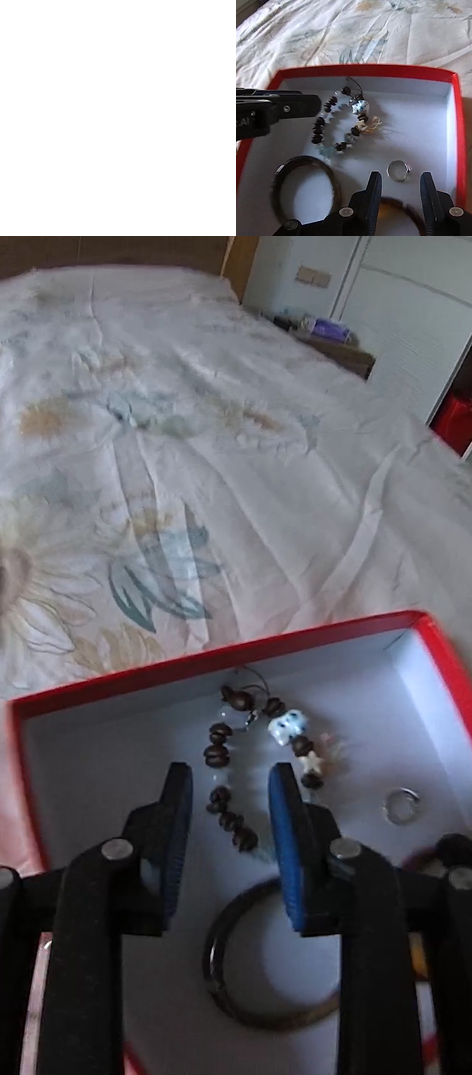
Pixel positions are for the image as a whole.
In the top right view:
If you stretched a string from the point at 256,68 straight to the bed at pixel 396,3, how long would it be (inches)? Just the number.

13.6

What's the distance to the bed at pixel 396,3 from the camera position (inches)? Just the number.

14.4

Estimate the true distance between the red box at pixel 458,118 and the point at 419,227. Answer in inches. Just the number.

3.7

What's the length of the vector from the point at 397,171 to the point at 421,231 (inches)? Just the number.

2.2

